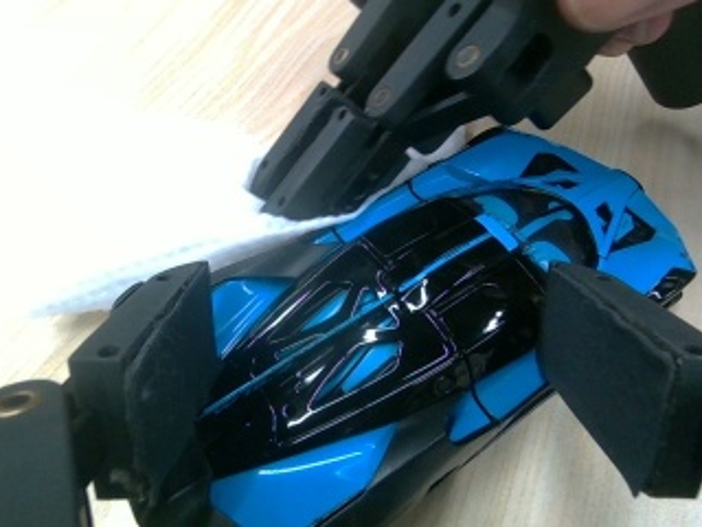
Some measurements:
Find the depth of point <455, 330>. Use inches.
3.3 inches.

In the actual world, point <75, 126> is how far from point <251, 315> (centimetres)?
13.8 centimetres.

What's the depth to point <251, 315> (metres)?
0.089 metres.

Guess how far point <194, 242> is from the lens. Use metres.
0.114 metres.

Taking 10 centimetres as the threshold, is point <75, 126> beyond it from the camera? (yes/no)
Yes.

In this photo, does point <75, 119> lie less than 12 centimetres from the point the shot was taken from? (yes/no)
No.

